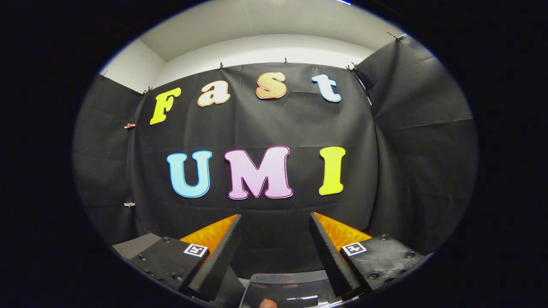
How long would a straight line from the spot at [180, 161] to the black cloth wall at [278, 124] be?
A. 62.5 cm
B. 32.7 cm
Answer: A
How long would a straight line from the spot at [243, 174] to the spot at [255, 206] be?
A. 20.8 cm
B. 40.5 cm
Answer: A
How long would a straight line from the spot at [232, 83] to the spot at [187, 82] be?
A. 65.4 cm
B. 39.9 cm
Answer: B
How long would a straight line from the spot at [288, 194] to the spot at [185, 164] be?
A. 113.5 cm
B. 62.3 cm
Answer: B
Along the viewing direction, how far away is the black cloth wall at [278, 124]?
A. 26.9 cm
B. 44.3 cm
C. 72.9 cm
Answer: C
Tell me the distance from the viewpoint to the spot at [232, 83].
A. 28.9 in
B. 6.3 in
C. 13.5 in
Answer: A
